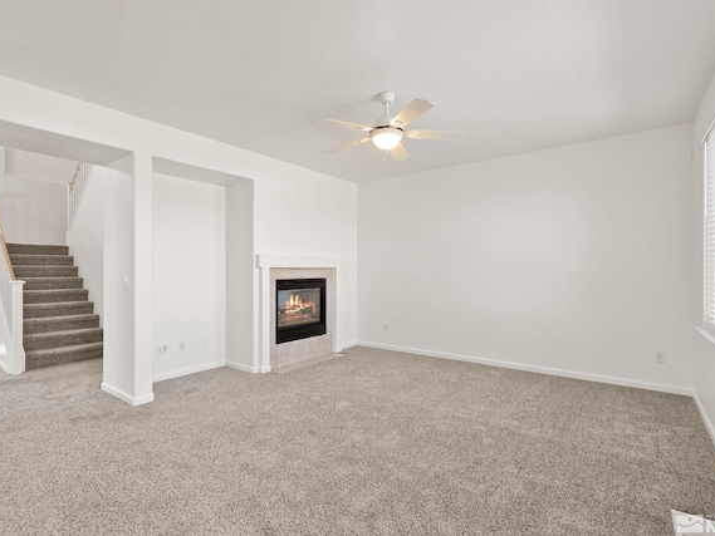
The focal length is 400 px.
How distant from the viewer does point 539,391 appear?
4.03 meters

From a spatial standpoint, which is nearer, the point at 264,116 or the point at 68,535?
the point at 68,535

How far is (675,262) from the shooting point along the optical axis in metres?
3.99

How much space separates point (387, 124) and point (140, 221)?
2.36m

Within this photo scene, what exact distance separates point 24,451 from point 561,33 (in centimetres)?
433

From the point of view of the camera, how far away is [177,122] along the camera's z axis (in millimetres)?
3726

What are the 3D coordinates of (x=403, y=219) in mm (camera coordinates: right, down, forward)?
(681, -722, 5900)

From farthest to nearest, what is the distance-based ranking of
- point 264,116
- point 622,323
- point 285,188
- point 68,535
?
point 285,188 > point 622,323 > point 264,116 > point 68,535

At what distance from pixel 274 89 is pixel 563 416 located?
139 inches

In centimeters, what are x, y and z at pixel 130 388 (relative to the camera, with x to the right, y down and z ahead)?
(-210, 111, 364)

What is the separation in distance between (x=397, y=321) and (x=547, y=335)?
205 cm

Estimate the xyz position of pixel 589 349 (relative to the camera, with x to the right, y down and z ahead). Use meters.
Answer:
(2.55, 0.90, 4.44)

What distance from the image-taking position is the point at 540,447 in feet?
9.10

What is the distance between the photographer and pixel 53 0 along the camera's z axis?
204cm

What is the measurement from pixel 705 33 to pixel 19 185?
31.5 ft

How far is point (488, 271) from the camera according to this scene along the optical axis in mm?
5140

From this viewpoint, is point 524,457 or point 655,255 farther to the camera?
point 655,255

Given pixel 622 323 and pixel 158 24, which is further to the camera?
pixel 622 323

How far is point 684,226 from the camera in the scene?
395cm

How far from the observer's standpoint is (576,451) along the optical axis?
2.72 metres

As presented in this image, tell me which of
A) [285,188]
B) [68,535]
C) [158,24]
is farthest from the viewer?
[285,188]

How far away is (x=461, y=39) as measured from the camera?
243 centimetres

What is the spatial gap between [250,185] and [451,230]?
2.69m
